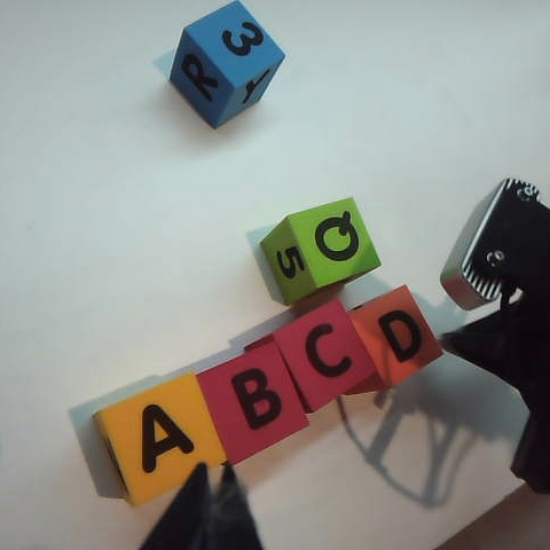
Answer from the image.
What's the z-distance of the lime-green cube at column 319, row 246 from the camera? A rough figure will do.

Approx. 0.32 m.

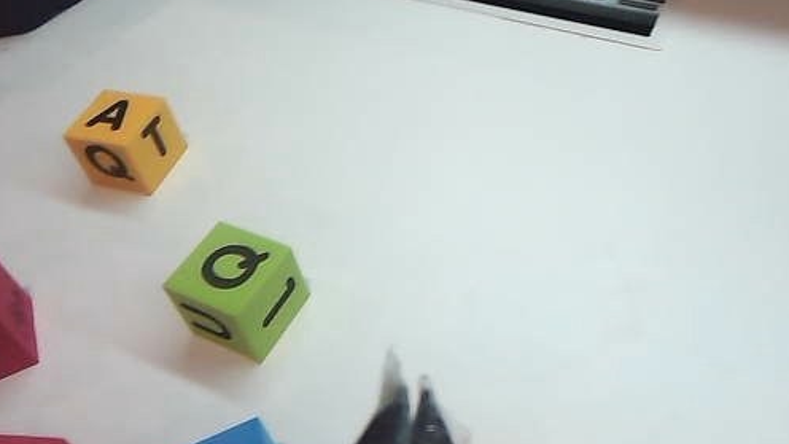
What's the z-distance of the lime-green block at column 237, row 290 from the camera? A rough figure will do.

Approx. 0.40 m.

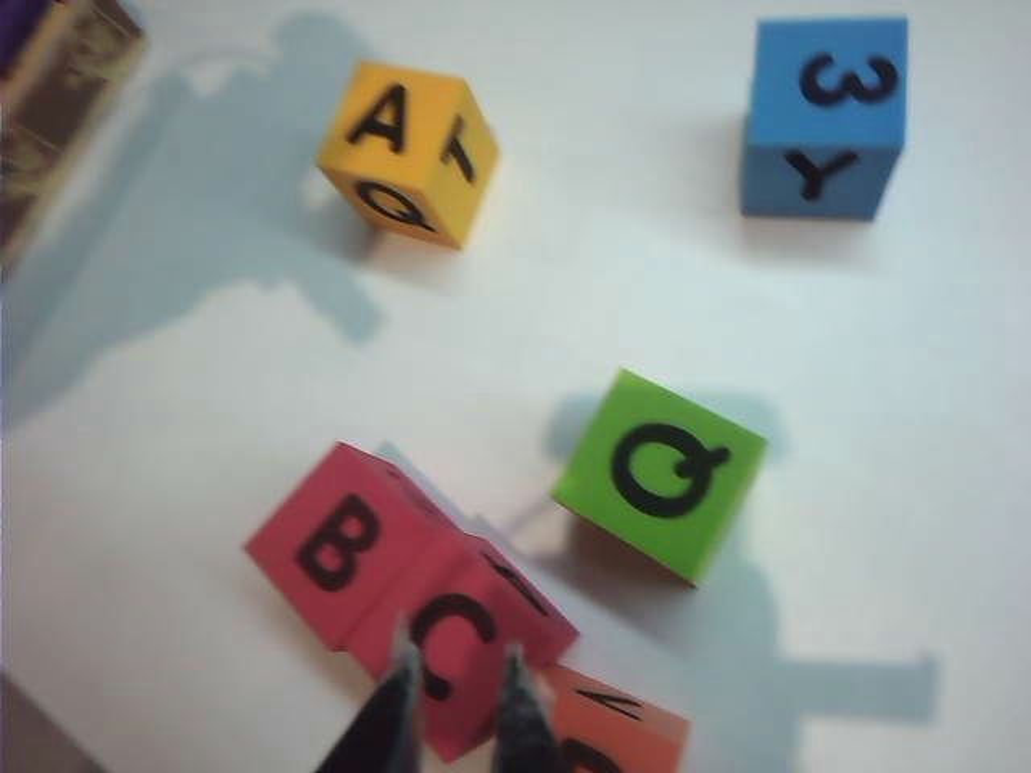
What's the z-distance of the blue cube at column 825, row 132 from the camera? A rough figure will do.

Approx. 0.25 m.

